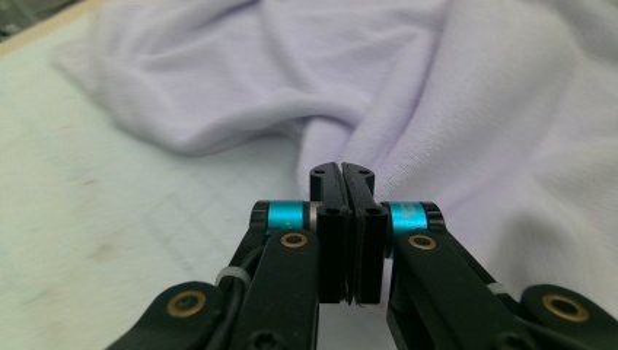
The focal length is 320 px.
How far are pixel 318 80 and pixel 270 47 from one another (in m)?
0.062

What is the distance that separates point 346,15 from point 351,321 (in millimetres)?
255

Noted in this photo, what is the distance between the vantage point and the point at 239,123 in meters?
0.223

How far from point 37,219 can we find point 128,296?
9.1 centimetres

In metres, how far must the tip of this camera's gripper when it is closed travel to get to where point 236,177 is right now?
0.105

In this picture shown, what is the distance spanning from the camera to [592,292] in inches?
5.85

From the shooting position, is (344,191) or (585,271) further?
(585,271)

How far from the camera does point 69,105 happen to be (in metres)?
0.256

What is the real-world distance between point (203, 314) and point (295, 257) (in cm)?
2.1

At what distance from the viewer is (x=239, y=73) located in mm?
256

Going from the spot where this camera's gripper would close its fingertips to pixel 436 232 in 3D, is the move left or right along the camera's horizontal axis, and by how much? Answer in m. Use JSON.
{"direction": "right", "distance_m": 0.023}

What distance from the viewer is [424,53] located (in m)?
0.233

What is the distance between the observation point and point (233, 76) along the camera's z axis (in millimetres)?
255

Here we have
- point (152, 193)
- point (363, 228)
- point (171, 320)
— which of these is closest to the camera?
point (171, 320)

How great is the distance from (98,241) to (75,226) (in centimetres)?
2.2

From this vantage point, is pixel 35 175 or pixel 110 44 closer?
pixel 35 175

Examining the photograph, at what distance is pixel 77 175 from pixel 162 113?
7.1cm

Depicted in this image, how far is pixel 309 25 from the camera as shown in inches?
11.15

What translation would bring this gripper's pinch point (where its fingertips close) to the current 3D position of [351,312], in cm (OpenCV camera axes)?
(1.1, 5.9, 3.9)

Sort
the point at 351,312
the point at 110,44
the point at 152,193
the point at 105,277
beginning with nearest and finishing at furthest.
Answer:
1. the point at 351,312
2. the point at 105,277
3. the point at 152,193
4. the point at 110,44

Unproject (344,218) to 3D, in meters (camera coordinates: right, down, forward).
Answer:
(0.009, 0.011, 0.082)

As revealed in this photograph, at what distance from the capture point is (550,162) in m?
0.185

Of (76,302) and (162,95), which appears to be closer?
(76,302)

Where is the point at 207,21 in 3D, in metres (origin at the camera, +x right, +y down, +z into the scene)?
(-0.098, -0.148, 0.303)

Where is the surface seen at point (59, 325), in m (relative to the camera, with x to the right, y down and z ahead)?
(-0.130, 0.078, 0.163)

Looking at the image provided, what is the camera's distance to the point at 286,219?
0.087 metres

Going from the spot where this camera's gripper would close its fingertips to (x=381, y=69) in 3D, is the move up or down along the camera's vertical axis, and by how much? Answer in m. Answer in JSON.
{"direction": "up", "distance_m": 0.089}
